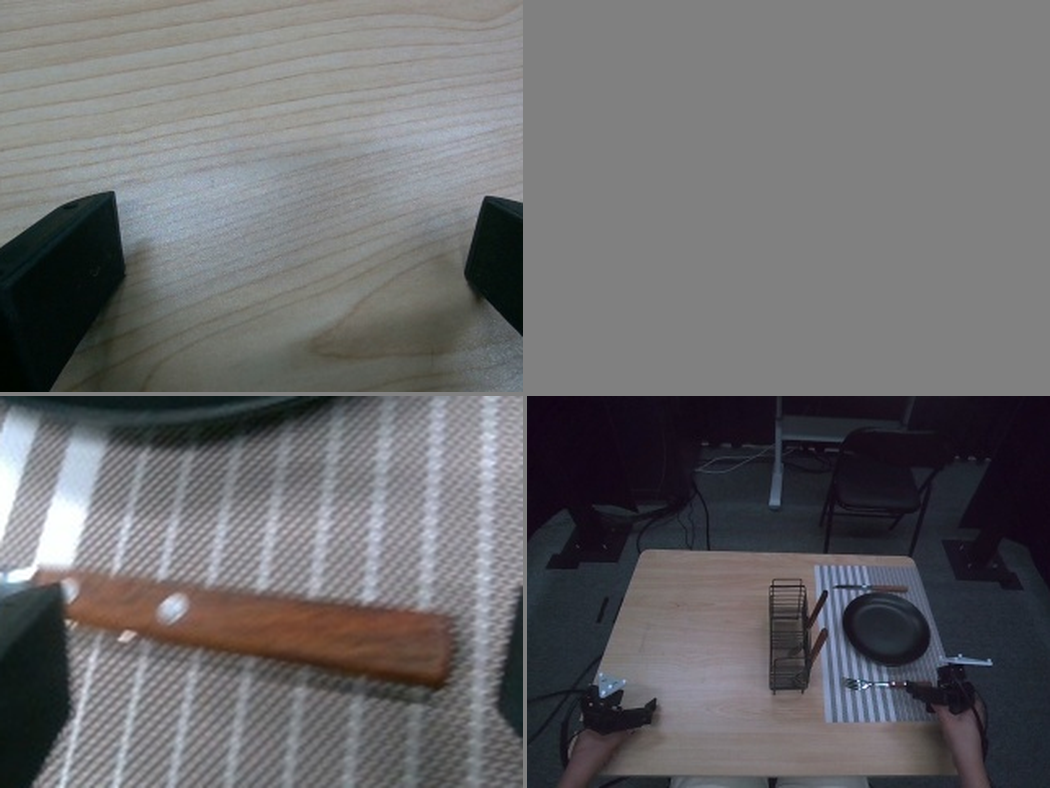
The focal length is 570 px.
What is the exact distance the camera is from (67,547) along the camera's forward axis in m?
0.15

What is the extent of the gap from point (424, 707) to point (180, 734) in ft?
0.18

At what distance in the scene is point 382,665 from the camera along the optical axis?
0.12 meters

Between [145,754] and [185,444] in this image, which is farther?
[185,444]

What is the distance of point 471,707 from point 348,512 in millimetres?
53

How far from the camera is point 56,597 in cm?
8.8

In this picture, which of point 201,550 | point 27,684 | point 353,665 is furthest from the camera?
point 201,550

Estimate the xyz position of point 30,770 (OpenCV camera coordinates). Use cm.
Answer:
(-3.3, 2.5, 7.9)

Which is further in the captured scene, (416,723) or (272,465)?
(272,465)

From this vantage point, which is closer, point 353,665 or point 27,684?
point 27,684

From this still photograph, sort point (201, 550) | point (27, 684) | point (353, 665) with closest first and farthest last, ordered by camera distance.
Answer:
point (27, 684), point (353, 665), point (201, 550)

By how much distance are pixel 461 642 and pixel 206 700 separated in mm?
59

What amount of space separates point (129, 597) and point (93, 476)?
44mm

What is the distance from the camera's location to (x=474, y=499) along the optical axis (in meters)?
0.14

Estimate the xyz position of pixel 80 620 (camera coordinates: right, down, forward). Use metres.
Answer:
(-0.043, 0.007, 0.133)

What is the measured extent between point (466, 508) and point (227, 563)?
0.06m

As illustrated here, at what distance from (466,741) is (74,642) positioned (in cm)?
9.3

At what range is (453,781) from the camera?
0.12m

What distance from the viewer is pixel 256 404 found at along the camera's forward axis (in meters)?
0.13

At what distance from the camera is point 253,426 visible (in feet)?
0.51

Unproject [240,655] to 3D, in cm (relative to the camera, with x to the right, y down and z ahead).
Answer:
(-0.5, 1.4, 12.8)

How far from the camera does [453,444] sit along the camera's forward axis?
0.481 ft

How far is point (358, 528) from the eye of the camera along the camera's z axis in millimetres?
142
